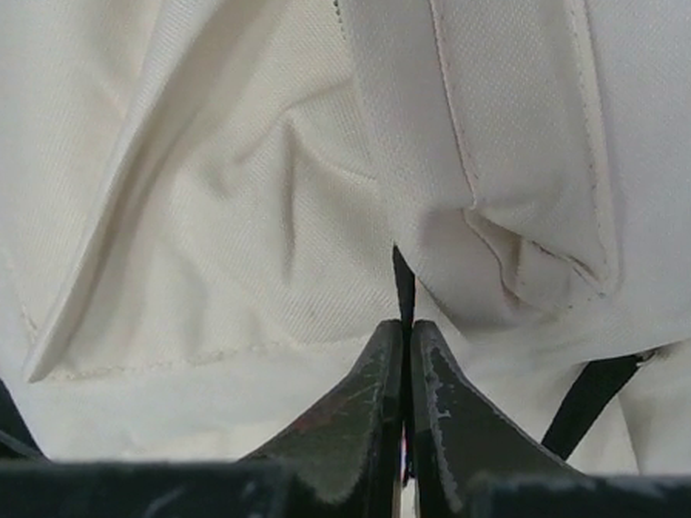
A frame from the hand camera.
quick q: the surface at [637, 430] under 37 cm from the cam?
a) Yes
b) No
a
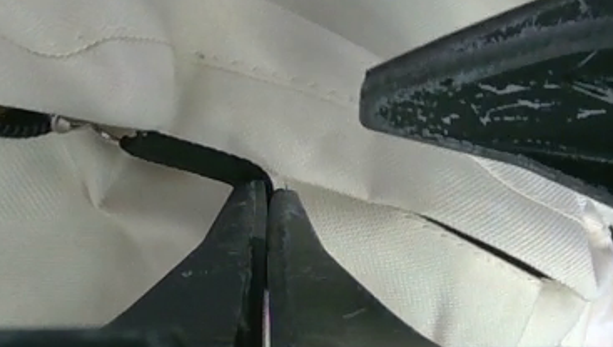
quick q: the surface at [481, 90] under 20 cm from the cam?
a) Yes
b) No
a
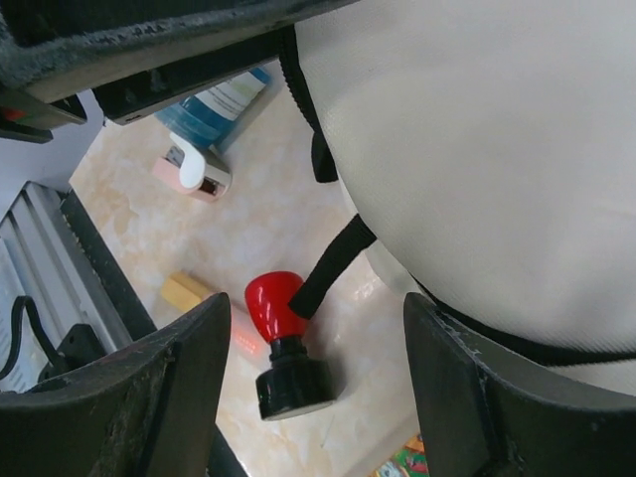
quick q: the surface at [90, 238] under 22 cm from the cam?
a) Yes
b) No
b
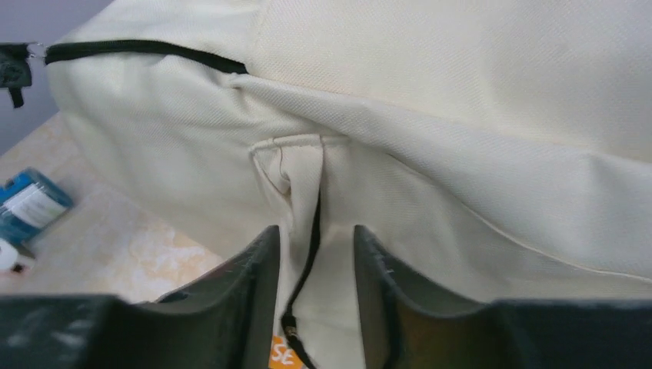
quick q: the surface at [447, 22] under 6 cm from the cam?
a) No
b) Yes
a
